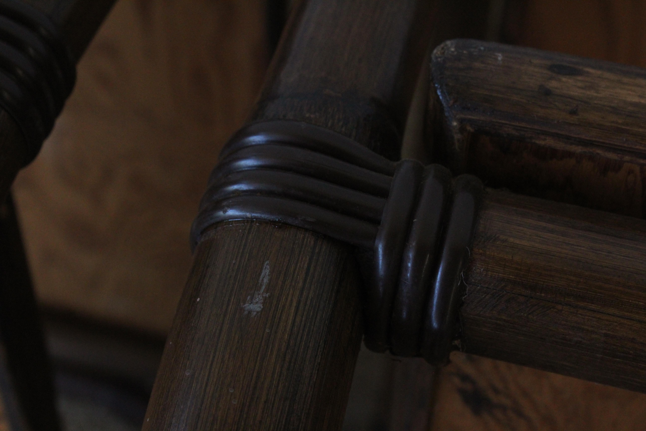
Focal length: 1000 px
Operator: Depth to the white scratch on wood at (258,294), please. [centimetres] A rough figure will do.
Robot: 21
